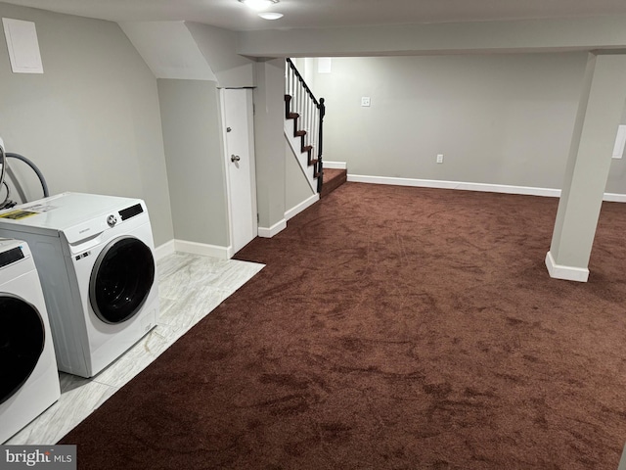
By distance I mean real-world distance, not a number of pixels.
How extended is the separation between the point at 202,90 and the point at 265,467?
284cm

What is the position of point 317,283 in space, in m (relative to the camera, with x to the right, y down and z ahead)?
(0.04, 0.40, 3.50)

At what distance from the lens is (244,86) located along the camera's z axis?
12.6 ft

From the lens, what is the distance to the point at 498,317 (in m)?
3.04

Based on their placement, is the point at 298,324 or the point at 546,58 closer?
the point at 298,324

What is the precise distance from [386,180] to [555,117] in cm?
248

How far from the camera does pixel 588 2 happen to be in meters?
2.25

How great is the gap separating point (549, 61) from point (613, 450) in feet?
17.3

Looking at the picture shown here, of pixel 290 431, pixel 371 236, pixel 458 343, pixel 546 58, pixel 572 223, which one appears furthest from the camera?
pixel 546 58

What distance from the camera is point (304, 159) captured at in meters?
5.24

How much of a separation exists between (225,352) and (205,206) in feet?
5.45

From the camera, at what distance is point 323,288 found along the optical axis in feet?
11.2

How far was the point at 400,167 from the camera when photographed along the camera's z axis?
679cm

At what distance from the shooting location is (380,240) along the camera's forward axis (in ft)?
14.7

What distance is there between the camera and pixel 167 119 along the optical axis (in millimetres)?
3701

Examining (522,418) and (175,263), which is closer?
(522,418)

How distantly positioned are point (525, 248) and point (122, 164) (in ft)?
12.6

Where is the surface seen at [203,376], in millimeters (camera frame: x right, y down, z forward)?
(-610, 791, 2396)

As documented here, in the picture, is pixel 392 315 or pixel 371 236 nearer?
pixel 392 315

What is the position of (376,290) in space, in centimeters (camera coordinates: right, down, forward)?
(50, 44, 341)

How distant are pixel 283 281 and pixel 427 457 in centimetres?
189

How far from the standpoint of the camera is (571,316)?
3.07 m

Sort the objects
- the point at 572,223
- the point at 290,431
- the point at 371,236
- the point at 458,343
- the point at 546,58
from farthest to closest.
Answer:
the point at 546,58, the point at 371,236, the point at 572,223, the point at 458,343, the point at 290,431
